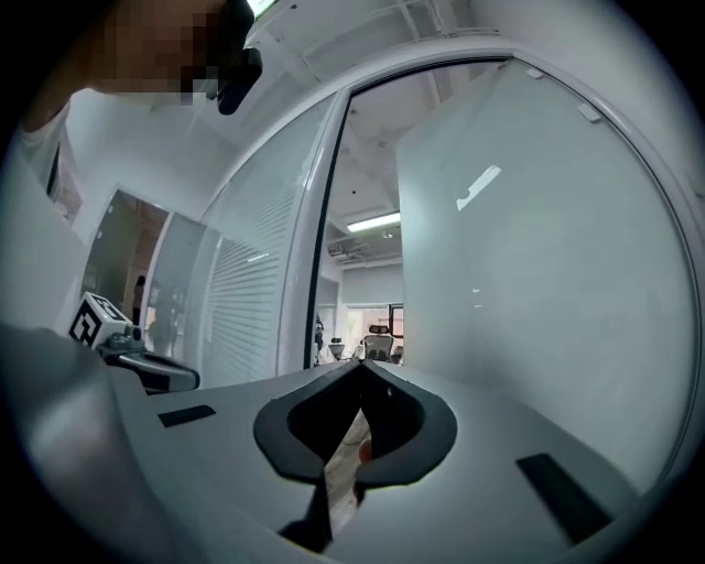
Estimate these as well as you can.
How far into the scene is the office chair near column 379, row 344, counting from the camera? Tell me briefly.
About 91.1 in.

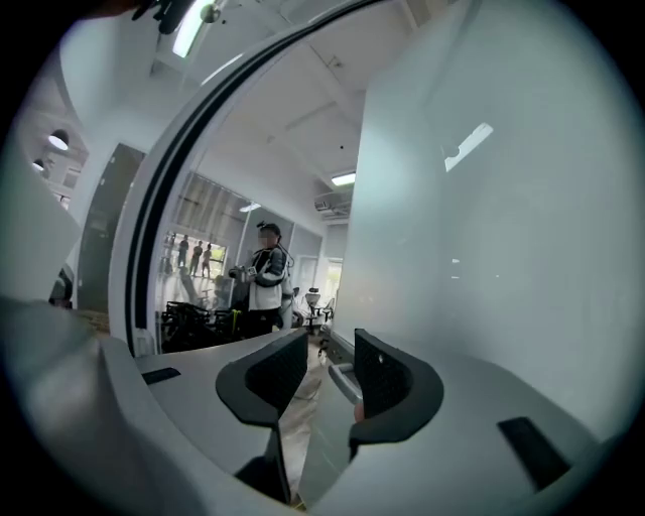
How far into the scene is point column 304, row 230, counting from the camera? Tell me briefly.
About 156.1 in.

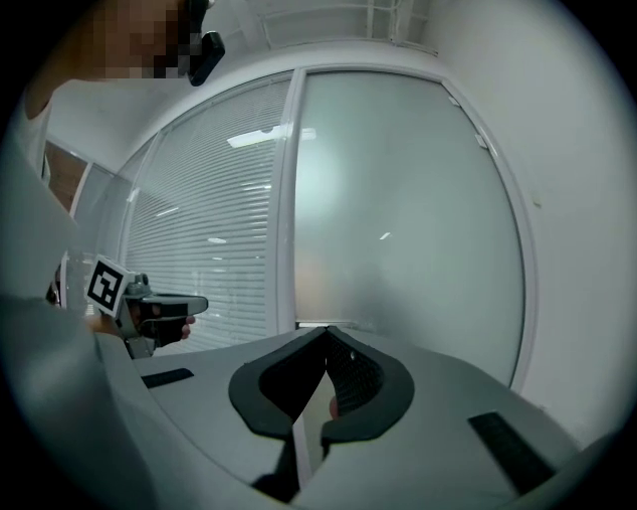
How far into the scene is the door near column 409, row 220, counting from the camera? Tell me briefly.
About 15.6 in.

